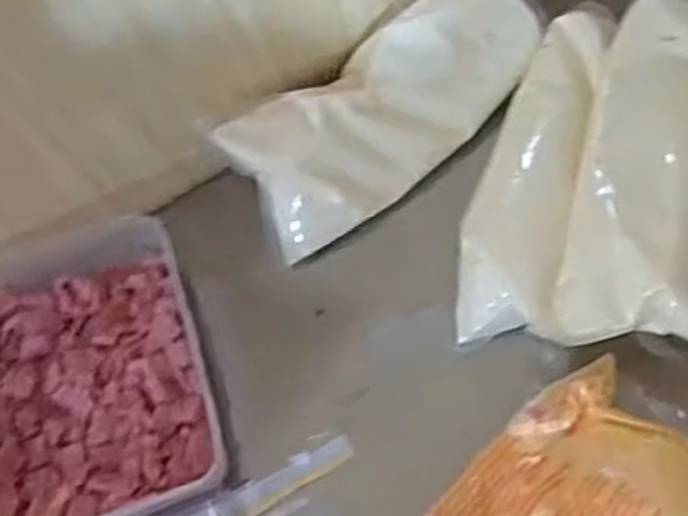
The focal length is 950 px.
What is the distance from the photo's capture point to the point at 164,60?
24.42 inches

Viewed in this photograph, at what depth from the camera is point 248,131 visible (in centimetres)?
65.4

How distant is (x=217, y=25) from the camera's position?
0.616 meters

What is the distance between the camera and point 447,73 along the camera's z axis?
26.83 inches

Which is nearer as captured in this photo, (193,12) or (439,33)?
(193,12)

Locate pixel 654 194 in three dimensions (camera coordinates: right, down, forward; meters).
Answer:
(0.187, -0.038, 0.552)

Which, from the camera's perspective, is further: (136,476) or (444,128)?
(444,128)

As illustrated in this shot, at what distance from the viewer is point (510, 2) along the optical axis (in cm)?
67.5

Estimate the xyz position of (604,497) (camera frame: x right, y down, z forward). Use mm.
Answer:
(146, 135, 519)

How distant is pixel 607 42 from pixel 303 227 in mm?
253

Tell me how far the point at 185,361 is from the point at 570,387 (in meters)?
0.254

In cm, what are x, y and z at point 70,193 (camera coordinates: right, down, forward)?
(-18.3, -4.4, 67.7)

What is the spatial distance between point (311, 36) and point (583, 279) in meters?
0.259

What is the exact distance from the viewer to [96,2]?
1.819 ft

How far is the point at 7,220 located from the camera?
669 millimetres

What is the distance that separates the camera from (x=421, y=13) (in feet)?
2.206

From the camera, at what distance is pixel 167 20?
59.2cm

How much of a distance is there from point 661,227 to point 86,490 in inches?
15.57

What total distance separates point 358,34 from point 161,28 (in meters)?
0.156

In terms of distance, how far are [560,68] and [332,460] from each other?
316 millimetres

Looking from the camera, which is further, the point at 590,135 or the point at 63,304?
the point at 63,304
